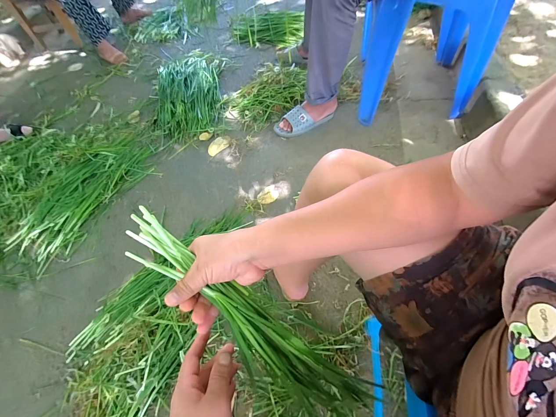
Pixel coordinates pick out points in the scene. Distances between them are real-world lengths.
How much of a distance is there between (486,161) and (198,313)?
0.317m

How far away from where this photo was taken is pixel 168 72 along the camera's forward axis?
1.270m

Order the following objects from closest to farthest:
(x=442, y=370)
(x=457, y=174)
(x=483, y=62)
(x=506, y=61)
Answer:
(x=457, y=174), (x=442, y=370), (x=483, y=62), (x=506, y=61)

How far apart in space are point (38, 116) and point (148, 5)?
4.140ft

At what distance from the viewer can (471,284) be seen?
0.287 metres

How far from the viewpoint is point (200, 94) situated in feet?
3.875

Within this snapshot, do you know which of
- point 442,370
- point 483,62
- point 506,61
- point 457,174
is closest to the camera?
point 457,174

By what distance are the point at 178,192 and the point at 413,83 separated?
3.694 ft

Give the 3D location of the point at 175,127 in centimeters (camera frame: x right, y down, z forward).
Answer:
(-44.1, -34.7, 111.4)

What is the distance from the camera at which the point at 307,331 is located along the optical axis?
2.172 ft

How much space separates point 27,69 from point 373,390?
2.434m

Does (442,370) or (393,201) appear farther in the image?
(442,370)

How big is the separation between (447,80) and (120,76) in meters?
1.671

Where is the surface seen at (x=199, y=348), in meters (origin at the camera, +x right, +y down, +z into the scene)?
(-0.096, 0.170, 0.316)

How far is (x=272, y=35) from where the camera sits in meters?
1.445

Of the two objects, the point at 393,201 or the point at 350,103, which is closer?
the point at 393,201

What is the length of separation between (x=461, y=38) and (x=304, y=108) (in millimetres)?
736

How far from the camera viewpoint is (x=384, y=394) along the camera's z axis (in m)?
0.584

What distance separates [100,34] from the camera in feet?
4.982

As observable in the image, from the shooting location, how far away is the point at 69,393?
63.7 centimetres

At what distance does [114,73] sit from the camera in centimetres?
147.3

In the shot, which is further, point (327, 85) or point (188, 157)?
point (188, 157)

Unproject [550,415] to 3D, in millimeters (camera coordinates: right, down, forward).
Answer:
(134, 102, 128)
